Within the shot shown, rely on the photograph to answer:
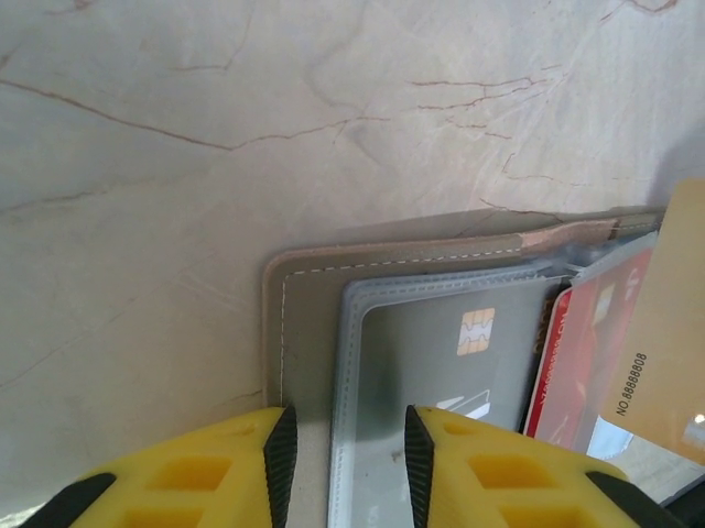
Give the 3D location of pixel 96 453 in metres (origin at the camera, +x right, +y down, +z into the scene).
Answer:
(-0.046, 0.034, 0.078)

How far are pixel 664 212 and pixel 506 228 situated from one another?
0.238 ft

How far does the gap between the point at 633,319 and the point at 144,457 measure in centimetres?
14.2

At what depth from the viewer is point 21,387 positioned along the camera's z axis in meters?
0.068

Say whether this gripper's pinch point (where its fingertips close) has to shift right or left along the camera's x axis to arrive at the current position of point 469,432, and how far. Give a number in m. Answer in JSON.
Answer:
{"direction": "right", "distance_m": 0.021}

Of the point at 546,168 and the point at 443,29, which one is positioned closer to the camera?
the point at 443,29

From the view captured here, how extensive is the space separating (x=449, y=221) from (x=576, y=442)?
0.376 feet

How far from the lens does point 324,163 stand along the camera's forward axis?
0.256 feet

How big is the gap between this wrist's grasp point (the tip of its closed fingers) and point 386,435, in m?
0.016

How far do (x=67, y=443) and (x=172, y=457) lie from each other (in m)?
0.023

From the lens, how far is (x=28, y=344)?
2.61 inches

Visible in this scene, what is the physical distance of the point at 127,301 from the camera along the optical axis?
0.233ft

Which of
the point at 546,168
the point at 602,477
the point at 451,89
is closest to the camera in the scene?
the point at 602,477

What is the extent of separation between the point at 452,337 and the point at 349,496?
47 mm

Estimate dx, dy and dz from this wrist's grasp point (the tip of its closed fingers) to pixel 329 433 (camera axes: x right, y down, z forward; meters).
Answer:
(-0.005, 0.004, 0.008)

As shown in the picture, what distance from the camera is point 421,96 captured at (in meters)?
0.082

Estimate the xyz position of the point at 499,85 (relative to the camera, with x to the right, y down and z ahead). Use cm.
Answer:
(3.2, -3.7, 8.9)

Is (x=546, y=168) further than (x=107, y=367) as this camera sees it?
Yes

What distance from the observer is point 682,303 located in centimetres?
12.6

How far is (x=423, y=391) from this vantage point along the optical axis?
0.343 ft

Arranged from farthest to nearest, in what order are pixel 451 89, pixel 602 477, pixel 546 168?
1. pixel 546 168
2. pixel 451 89
3. pixel 602 477

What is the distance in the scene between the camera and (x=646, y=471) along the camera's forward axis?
21.7cm

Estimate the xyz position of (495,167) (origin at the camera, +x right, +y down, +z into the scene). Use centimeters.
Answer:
(3.3, -2.2, 9.7)

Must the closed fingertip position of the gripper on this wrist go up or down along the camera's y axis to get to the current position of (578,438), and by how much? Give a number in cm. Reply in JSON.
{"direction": "down", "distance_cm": 2.9}

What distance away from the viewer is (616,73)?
0.103 meters

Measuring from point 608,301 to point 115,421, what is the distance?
139 mm
